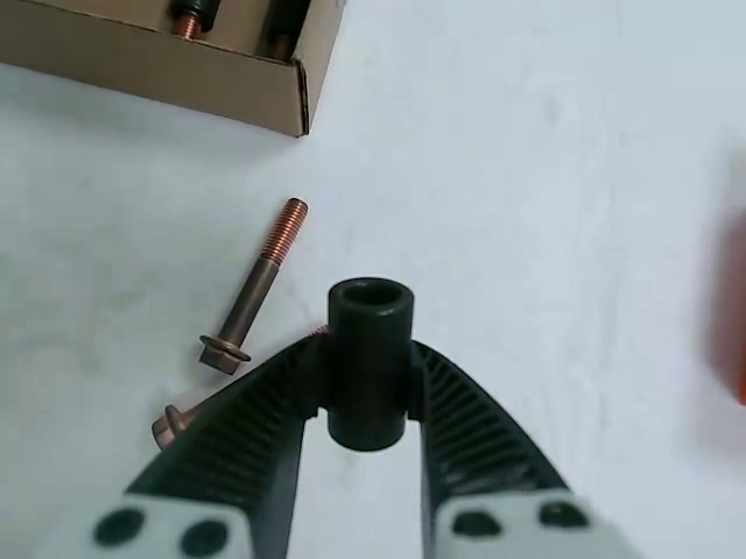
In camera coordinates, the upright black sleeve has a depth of 117mm.
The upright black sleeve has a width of 21mm.
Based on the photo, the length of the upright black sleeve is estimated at 44mm.
